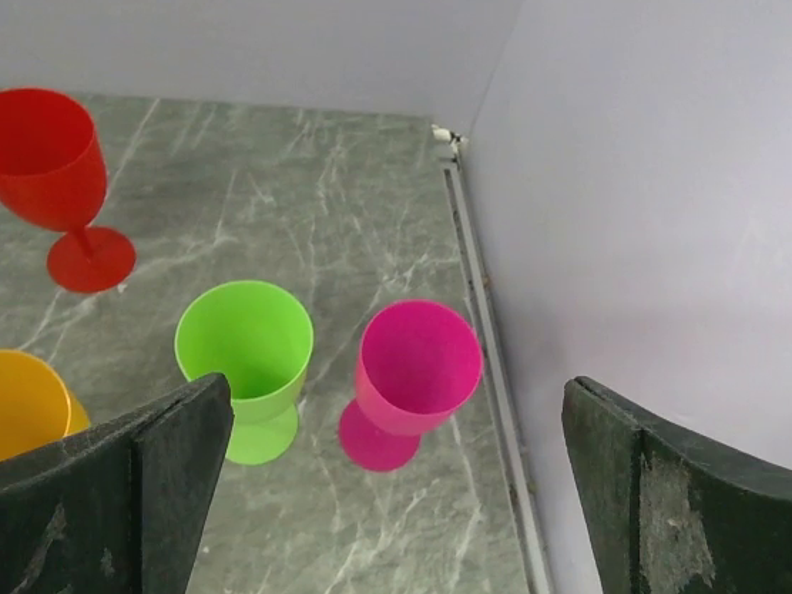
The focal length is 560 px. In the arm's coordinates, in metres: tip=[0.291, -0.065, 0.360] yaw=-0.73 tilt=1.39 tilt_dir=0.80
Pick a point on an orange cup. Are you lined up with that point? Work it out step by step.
Orange cup: at (13, 406)
Spot straight below the gripper: (325, 546)
Gap right in the image ~ -0.209 m
Gap up in the image ~ 0.063 m
Image right, in the arm's axes = (cos(yaw), sin(yaw)) = (cos(-0.73), sin(-0.73)) = (0.745, -0.667)
Image up, in the arm's axes = (-sin(yaw), cos(yaw)) = (0.667, 0.745)
Move = gap right * image right + gap up * image up = -0.209 * (0.745, -0.667) + 0.063 * (0.667, 0.745) = (-0.114, 0.186) m
Target = tip + move = (0.291, -0.065) + (-0.114, 0.186) = (0.177, 0.121) m
Distance to move = sqrt((-0.114)**2 + 0.186**2) = 0.218 m
Lined up (within 0.02 m)? 0.218 >= 0.02, so no
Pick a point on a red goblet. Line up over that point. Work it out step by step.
Red goblet: at (29, 143)
Spot straight below the gripper: (325, 546)
Gap right in the image ~ -0.255 m
Gap up in the image ~ 0.263 m
Image right, in the arm's axes = (cos(yaw), sin(yaw)) = (cos(-0.73), sin(-0.73)) = (0.745, -0.667)
Image up, in the arm's axes = (-sin(yaw), cos(yaw)) = (0.667, 0.745)
Move = gap right * image right + gap up * image up = -0.255 * (0.745, -0.667) + 0.263 * (0.667, 0.745) = (-0.015, 0.366) m
Target = tip + move = (0.291, -0.065) + (-0.015, 0.366) = (0.276, 0.301) m
Distance to move = sqrt((-0.015)**2 + 0.366**2) = 0.366 m
Lined up already (within 0.02 m)? 0.366 >= 0.02, so no
